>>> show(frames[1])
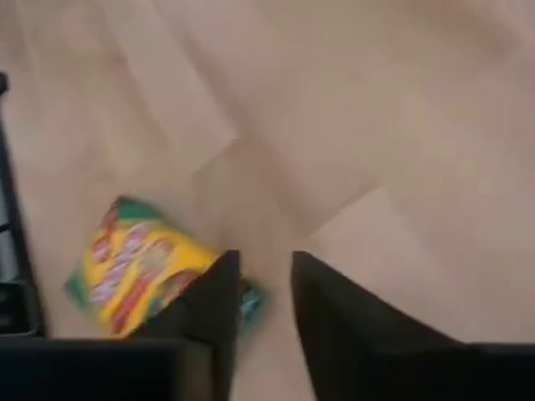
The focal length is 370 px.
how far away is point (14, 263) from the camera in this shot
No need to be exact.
29 centimetres

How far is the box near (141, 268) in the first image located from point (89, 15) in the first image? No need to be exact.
27 centimetres

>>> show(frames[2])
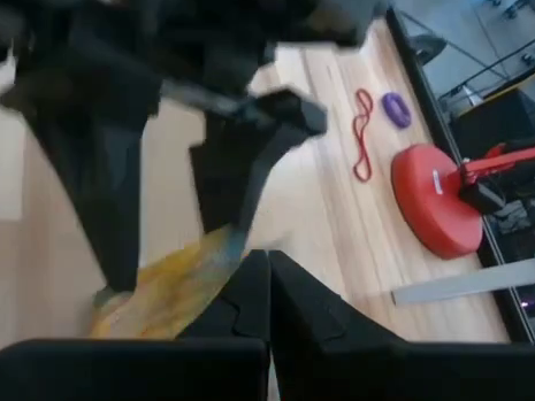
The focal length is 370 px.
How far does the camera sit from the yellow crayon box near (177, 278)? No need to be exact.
15 centimetres

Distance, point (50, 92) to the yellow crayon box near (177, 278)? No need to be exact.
8 centimetres

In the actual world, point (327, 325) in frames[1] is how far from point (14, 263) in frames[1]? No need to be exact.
31 centimetres

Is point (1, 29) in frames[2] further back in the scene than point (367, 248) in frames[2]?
no

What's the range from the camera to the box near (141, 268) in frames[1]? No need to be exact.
21 centimetres

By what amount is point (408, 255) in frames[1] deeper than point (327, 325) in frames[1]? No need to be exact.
11 centimetres

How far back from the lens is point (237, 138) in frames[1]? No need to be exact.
24 centimetres

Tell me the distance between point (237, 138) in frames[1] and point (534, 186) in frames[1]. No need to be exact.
15 centimetres

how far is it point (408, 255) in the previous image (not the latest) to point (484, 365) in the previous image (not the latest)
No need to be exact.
15 centimetres

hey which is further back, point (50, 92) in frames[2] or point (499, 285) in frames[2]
point (499, 285) in frames[2]

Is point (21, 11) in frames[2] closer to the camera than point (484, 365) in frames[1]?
no

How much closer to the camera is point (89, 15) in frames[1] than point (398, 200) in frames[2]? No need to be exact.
10 centimetres

